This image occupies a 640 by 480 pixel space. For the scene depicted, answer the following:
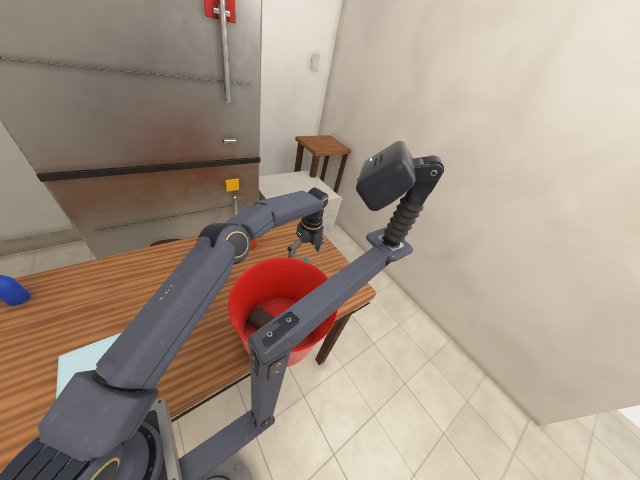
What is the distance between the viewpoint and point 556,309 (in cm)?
122.1

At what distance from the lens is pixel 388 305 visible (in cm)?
190.7

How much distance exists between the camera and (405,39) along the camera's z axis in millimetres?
1474

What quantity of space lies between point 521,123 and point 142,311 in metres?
1.664

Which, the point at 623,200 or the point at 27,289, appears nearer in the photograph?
the point at 27,289

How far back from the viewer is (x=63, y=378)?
0.542 metres

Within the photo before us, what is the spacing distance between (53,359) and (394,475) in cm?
149.7

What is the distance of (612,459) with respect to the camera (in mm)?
1394

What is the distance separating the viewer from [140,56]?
0.649 metres

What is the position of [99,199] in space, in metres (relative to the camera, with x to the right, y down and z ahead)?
(-0.797, -0.146, 0.814)

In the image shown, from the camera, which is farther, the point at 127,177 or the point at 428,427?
the point at 428,427

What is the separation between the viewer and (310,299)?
26.4 cm

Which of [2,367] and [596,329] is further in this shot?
[596,329]

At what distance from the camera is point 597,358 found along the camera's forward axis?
1.143 m

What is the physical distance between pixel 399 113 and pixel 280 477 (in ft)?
7.400

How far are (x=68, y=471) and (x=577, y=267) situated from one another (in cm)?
177.1

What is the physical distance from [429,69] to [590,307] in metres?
1.572

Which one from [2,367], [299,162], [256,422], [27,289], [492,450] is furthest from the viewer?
[299,162]

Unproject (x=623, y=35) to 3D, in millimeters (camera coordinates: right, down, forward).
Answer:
(1146, -772, 851)

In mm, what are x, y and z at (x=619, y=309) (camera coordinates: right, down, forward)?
(1383, 321, 1040)

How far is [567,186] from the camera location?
1069 mm

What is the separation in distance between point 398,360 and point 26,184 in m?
2.713

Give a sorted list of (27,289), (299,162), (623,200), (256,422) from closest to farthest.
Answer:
1. (256,422)
2. (27,289)
3. (623,200)
4. (299,162)
